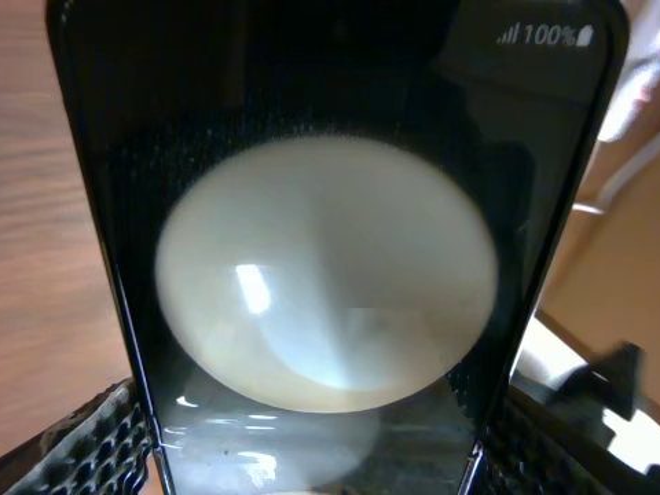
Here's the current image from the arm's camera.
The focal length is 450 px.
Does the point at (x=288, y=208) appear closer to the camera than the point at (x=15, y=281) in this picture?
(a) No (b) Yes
(b)

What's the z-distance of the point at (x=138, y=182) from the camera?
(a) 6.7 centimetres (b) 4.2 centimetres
(a)

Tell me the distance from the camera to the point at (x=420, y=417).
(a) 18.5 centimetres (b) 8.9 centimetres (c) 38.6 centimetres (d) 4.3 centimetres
(b)

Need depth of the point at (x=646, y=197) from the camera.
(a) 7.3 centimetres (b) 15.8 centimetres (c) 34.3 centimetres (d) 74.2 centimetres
(d)

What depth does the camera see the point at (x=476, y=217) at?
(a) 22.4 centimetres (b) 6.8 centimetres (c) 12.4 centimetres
(b)

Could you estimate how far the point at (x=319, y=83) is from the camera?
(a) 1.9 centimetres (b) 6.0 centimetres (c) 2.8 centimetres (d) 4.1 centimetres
(b)

